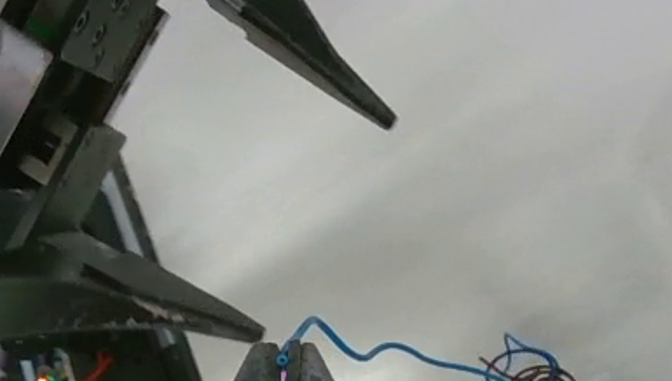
more distant: the spot at (627, 301) or the spot at (430, 133) ... The spot at (430, 133).
more distant: the spot at (182, 60) or the spot at (416, 322) ... The spot at (182, 60).
more distant: the spot at (119, 263) or the spot at (397, 296) ... The spot at (397, 296).
distance from camera to the spot at (367, 49) ... 53.8 centimetres.
the spot at (182, 60)–the spot at (416, 322) distance ... 28.4 centimetres.
